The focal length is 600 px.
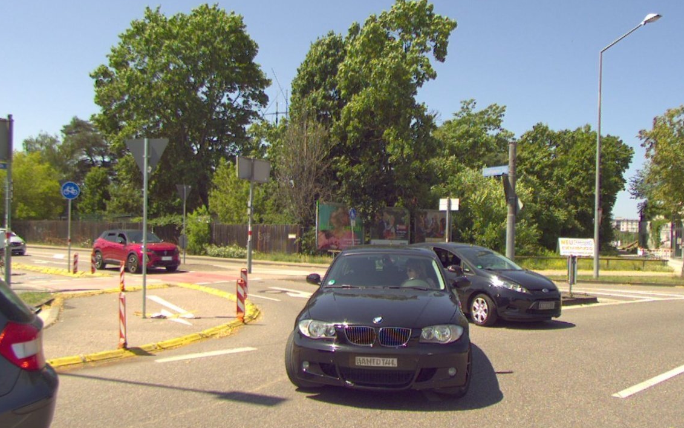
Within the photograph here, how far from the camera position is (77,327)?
9565 millimetres

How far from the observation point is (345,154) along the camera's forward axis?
40585 mm

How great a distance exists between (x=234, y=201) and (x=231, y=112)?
56.9ft

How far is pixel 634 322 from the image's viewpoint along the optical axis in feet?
37.0

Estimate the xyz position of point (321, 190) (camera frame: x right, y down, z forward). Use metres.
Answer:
(-1.23, -1.26, 34.67)

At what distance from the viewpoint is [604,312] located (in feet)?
42.0

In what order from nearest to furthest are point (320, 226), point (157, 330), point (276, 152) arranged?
1. point (157, 330)
2. point (320, 226)
3. point (276, 152)

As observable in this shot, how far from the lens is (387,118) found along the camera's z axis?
3568 centimetres

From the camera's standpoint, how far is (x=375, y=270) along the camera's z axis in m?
8.64

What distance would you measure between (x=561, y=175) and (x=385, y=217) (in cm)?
3689

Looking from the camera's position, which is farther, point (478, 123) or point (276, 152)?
point (478, 123)

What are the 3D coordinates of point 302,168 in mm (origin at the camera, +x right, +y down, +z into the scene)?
(-2427, -2650, 36459)

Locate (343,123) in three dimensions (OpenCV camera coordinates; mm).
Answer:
(76, -5010, 34984)

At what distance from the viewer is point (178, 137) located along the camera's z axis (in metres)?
52.5

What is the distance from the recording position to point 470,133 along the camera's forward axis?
2237 inches

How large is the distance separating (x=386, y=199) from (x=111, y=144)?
22.6m

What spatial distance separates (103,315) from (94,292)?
416cm

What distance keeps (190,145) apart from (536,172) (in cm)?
4262

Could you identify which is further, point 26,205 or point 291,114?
point 26,205

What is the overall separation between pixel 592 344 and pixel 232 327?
18.0ft

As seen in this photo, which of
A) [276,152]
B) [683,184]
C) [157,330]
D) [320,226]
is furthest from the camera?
[276,152]

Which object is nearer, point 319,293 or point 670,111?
point 319,293

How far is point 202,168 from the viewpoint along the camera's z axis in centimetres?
4931
